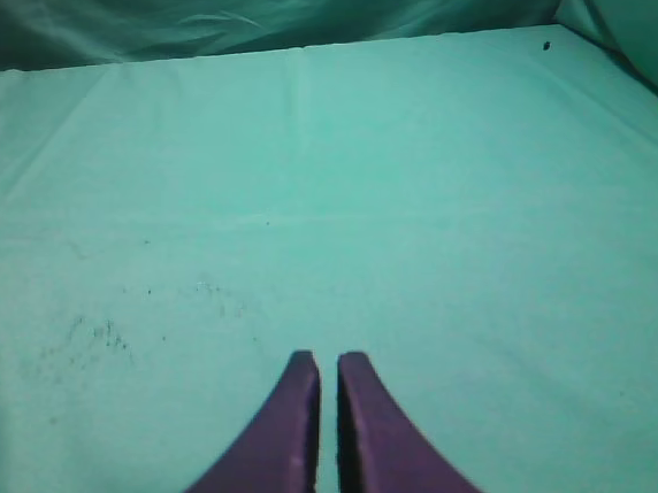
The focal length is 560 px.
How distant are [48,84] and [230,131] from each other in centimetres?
28.2

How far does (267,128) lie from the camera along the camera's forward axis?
0.504 m

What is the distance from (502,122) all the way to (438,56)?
0.508 ft

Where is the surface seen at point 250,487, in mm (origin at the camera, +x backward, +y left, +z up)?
(-71, 10, -29)

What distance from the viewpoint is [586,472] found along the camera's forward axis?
0.772 ft

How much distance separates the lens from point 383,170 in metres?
0.429

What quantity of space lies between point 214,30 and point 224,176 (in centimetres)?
31.6

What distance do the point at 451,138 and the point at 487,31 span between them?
0.784 feet

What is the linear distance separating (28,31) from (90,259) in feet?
1.524

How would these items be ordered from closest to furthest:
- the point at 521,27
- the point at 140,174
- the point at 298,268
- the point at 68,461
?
the point at 68,461 → the point at 298,268 → the point at 140,174 → the point at 521,27

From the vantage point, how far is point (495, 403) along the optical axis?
0.867ft

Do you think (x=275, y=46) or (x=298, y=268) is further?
(x=275, y=46)

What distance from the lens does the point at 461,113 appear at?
0.485m

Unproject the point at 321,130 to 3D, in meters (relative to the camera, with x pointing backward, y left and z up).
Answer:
(-0.489, 0.007, 0.102)

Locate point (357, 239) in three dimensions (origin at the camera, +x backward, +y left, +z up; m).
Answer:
(-0.367, -0.018, 0.005)

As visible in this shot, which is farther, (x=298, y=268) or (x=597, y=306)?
(x=298, y=268)

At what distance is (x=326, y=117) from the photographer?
1.663 ft

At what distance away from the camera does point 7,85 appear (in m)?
0.660

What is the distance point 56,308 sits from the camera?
0.346 meters

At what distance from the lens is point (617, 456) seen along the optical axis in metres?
0.239

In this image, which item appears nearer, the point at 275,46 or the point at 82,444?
the point at 82,444

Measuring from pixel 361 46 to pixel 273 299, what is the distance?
1.312 feet

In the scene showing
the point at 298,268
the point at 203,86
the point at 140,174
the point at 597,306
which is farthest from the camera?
the point at 203,86
